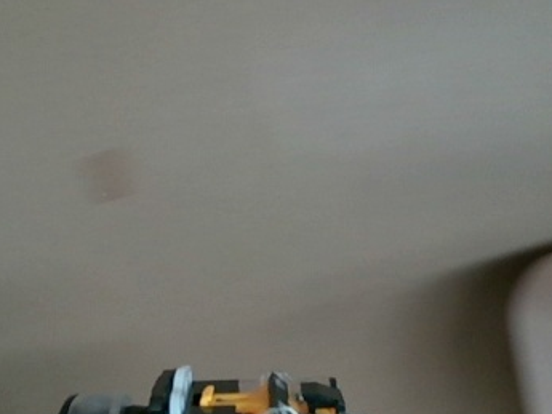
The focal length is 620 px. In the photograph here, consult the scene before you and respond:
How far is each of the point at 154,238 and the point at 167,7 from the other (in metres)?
0.142

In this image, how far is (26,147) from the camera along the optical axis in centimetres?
35.6

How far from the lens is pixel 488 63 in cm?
43.1

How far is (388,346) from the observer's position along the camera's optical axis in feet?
1.368

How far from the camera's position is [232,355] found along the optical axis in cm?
39.0

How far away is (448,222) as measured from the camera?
16.77 inches

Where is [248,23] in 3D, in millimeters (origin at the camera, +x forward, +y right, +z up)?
(388, -18, 115)

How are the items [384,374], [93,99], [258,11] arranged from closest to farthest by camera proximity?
[93,99], [258,11], [384,374]

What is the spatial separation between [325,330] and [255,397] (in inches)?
10.00

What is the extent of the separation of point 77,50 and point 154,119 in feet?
0.198

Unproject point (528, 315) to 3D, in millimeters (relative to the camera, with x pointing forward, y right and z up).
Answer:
(395, 158, -68)

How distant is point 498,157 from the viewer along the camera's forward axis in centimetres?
43.5

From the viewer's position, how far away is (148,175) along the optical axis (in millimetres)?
375

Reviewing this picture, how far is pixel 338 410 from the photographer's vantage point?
0.155 m

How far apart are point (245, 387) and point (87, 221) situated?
233mm

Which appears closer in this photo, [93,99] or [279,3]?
[93,99]

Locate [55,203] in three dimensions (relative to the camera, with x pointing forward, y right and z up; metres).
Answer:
(0.361, -0.131, 0.002)

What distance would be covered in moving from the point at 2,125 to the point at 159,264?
12.3cm

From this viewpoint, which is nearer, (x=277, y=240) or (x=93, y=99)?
(x=93, y=99)

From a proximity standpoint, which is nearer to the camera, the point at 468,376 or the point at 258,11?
the point at 258,11

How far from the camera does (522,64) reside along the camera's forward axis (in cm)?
43.8

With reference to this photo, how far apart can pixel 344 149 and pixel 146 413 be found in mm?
282

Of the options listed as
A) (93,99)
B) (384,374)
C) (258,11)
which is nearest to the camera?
(93,99)
